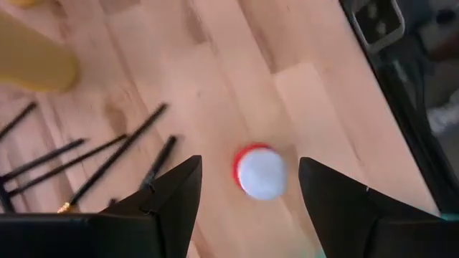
- Which way must you shift to be aligned with the orange-yellow bottle near column 39, row 64: left or right?
A: left
B: right
- A
- How far is it, along the gripper's heading, from the fingertips to the orange-yellow bottle near column 39, row 64?
A: 2 centimeters
B: 9 centimeters
C: 5 centimeters
- B
